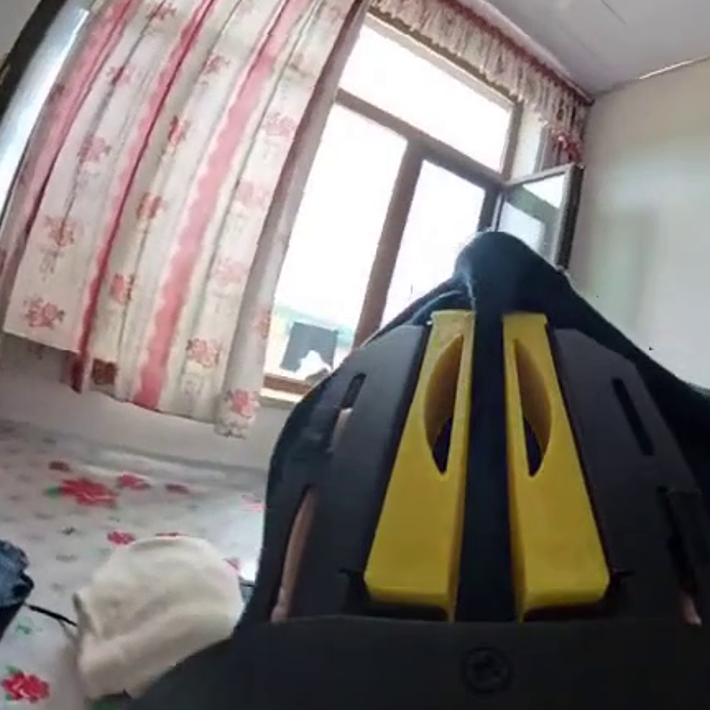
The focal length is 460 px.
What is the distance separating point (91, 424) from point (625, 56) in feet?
11.20

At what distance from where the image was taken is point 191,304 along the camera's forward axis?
1966mm

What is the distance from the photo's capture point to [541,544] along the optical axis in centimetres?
6.5

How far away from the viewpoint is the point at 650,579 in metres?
0.06

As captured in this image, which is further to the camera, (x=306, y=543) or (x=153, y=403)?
(x=153, y=403)

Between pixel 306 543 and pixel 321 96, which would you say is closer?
pixel 306 543

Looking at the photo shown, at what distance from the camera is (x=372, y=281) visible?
257.3 centimetres

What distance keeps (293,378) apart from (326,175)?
1074 millimetres

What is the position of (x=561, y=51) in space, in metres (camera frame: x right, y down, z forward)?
(1.184, -1.907, 2.277)

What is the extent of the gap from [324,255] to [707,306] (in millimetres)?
1961

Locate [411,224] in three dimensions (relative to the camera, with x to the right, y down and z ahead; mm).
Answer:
(315, -767, 2643)

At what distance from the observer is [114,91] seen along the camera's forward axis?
169.9cm

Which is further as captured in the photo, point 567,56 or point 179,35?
point 567,56

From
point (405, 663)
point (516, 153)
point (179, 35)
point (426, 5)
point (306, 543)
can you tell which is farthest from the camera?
point (516, 153)

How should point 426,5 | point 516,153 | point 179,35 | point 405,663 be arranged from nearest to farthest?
point 405,663 → point 179,35 → point 426,5 → point 516,153

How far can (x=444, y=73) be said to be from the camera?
251.2 cm

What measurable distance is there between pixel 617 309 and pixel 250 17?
2.38m

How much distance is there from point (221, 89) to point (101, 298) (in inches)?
40.20

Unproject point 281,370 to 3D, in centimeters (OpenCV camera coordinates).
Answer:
(-38.6, 8.2, 245.8)

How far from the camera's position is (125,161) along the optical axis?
1.77m

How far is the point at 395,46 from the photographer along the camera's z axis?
235.0cm

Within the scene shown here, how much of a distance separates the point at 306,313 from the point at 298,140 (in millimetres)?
876

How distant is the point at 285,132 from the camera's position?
2019 millimetres
